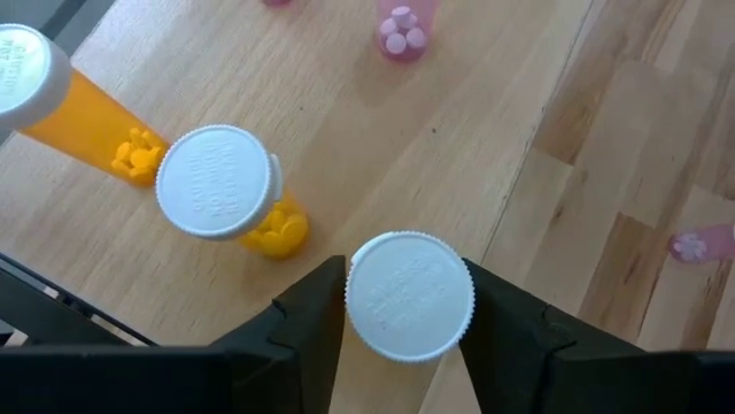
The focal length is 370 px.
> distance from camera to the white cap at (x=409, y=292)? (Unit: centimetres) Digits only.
7.5
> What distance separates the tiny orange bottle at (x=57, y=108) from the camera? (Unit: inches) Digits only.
3.8
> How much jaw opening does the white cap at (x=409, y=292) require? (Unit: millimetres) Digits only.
26
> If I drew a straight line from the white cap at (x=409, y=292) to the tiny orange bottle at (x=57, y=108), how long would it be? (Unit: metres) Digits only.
0.103
